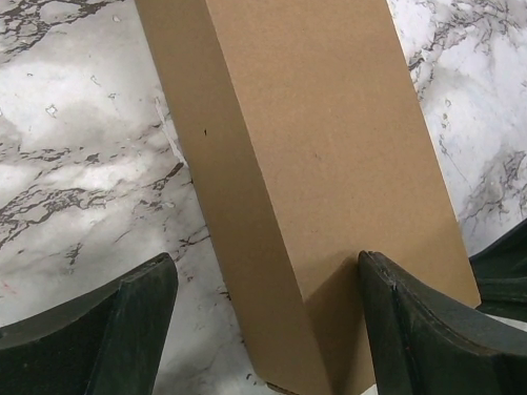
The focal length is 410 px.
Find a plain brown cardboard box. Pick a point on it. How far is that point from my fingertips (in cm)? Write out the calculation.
Where the fingertips would meet: at (266, 261), depth ≈ 14.9 cm
Plain brown cardboard box: at (277, 53), depth ≈ 14.4 cm
Ahead = object depth - fingertip depth = 14.4 - 14.9 = -0.5 cm
Right of the fingertips ≈ 0.4 cm
Down from the fingertips ≈ -7.3 cm
Straight-line distance = sqrt(ahead^2 + right^2 + down^2) = sqrt((-0.5)^2 + 0.4^2 + (-7.3)^2) = 7.3 cm
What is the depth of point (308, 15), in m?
0.154
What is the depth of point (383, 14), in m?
0.177
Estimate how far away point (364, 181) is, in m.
0.157
